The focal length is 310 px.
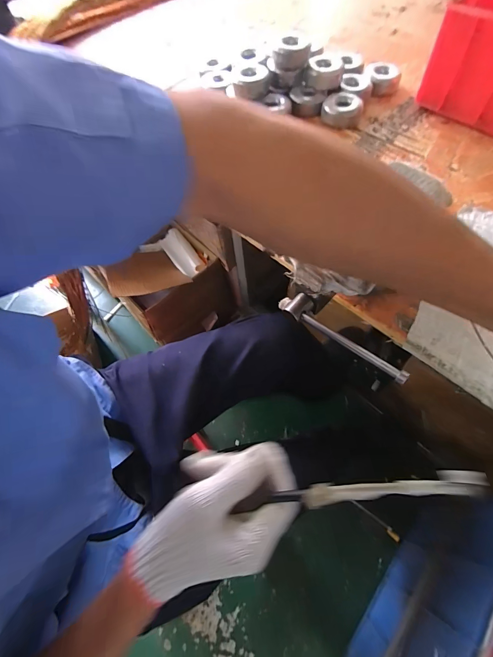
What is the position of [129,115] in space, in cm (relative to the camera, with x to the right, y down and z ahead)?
(-5.6, -10.1, 14.5)

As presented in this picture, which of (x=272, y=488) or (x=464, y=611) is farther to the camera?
(x=464, y=611)

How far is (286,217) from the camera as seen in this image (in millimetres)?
180

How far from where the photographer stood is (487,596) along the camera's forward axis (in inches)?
19.22

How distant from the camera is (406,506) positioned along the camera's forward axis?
898mm

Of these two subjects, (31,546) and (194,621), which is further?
(194,621)

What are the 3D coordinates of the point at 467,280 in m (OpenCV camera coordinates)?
(0.134, -0.029, 0.183)

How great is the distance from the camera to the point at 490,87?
49.8 centimetres

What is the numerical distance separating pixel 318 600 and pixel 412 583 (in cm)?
26.7

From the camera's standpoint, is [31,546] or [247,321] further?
[247,321]

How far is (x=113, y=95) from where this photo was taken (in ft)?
0.47

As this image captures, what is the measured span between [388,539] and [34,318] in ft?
3.54

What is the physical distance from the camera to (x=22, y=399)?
0.23m

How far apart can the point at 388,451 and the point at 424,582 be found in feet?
1.02

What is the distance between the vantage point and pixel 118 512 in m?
0.42

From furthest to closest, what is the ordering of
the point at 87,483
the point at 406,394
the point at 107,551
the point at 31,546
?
1. the point at 406,394
2. the point at 107,551
3. the point at 87,483
4. the point at 31,546

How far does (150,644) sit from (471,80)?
1427 mm

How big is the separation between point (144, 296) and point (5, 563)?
78.0 centimetres

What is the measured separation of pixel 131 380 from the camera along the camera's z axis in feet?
1.62

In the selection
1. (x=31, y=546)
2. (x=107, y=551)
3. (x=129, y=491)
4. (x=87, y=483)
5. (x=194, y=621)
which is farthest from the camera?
(x=194, y=621)

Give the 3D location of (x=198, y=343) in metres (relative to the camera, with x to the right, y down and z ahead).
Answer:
(-0.081, 0.026, 0.521)

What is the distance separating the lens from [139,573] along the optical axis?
24.0 cm

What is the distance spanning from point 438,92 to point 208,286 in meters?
0.73
